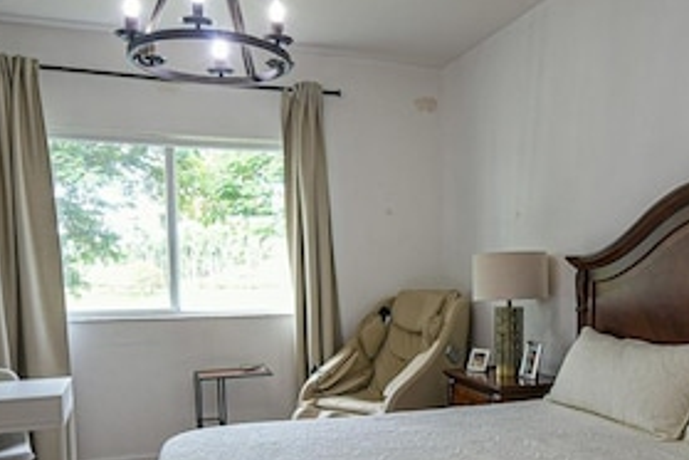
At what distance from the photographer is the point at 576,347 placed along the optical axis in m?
2.78

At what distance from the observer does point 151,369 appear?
4.24 meters

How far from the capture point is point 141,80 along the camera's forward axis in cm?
435

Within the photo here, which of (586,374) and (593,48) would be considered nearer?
(586,374)

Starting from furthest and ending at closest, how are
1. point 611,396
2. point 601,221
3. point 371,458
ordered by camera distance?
point 601,221 > point 611,396 > point 371,458

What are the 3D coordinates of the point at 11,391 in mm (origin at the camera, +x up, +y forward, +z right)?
(-706, 2917, -1404)

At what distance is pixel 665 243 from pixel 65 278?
3.34 m

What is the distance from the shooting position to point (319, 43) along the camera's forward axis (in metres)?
4.42

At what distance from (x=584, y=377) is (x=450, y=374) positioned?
39.5 inches

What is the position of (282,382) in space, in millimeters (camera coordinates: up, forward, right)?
(-1035, 4448, -397)

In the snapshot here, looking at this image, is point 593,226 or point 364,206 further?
point 364,206

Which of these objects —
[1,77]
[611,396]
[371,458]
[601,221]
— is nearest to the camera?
[371,458]

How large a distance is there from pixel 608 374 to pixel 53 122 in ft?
11.1

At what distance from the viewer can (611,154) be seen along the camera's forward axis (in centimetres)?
307

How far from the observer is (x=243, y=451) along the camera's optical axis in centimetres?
211

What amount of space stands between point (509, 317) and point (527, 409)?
74cm

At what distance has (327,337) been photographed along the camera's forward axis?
4.32m

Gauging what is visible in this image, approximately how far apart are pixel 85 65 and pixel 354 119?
1637 millimetres

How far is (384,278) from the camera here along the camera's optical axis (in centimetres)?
464

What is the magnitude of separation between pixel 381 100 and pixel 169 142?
1413 millimetres

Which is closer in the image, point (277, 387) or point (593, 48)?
point (593, 48)

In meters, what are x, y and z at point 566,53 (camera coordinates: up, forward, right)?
(0.86, 3.44, 1.12)

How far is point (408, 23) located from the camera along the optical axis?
4.03m
